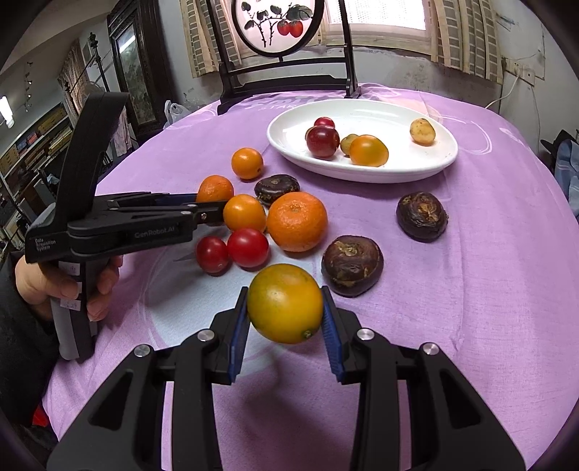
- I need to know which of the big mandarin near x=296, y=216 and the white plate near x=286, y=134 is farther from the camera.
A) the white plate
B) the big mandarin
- A)
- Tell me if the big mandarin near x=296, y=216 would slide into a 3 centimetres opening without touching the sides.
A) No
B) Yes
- A)
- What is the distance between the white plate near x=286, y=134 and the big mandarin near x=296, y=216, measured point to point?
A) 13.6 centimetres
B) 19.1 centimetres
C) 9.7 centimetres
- B)
